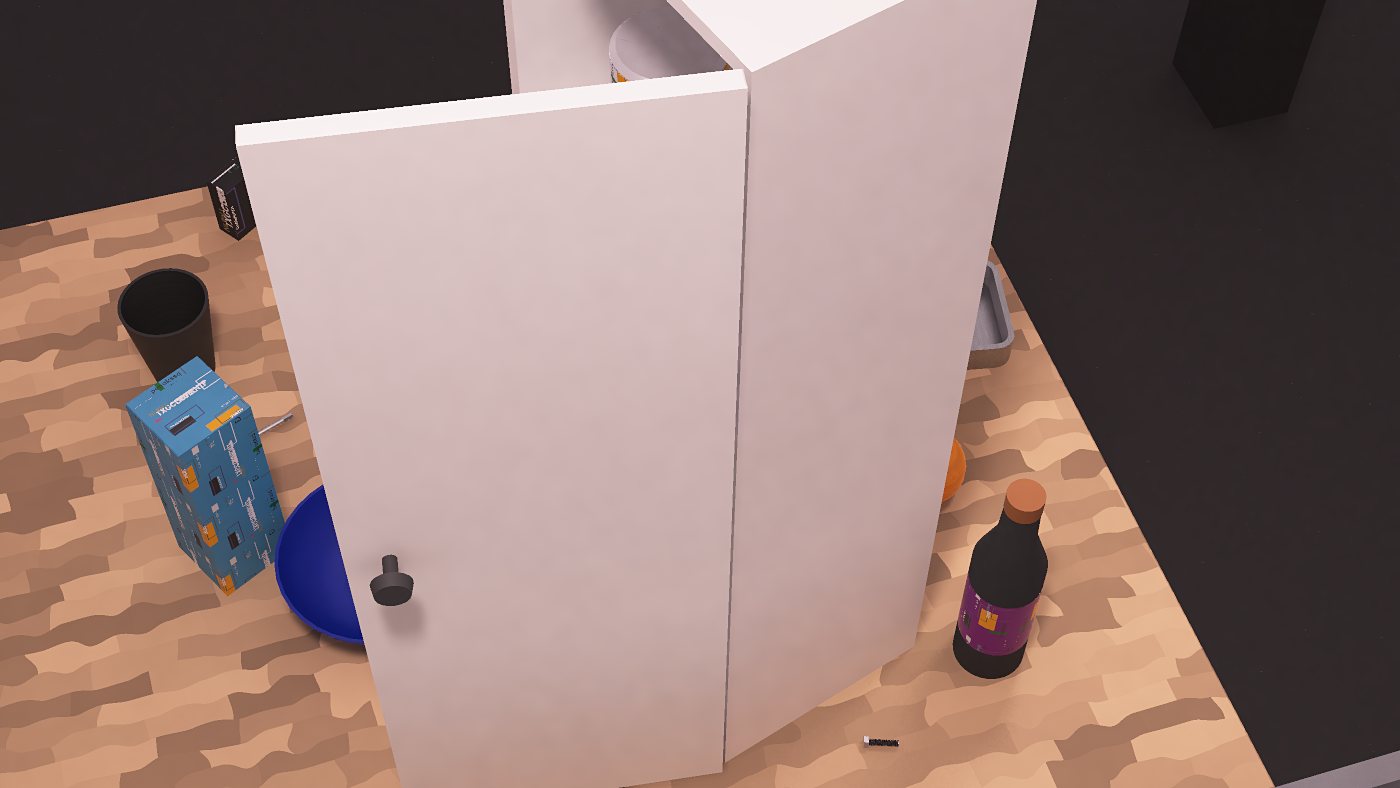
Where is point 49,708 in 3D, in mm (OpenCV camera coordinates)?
(-537, 259, 1623)

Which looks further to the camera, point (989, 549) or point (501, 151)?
point (989, 549)

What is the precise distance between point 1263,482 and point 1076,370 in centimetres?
31.5

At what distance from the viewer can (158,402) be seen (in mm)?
1551

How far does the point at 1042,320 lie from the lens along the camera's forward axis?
9.778ft

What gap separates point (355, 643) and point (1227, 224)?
1920mm

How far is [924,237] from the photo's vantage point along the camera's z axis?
1.198m

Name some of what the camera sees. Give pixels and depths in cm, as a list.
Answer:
- bottle (1003, 587): 153.4 cm
- bolt (879, 742): 160.3 cm

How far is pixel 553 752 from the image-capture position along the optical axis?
151.3cm

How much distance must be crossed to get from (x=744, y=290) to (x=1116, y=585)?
707mm

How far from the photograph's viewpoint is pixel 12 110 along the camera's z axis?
3.231 m

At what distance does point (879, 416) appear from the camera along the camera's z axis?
132.9 centimetres

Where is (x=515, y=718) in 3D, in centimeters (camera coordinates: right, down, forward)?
(-13.7, 24.1, 146.0)

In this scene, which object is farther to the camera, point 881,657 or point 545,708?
point 881,657

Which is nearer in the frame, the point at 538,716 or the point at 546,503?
the point at 546,503

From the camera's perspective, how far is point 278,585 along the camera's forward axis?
163.4 centimetres

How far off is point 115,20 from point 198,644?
6.517 ft

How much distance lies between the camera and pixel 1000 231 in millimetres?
3088
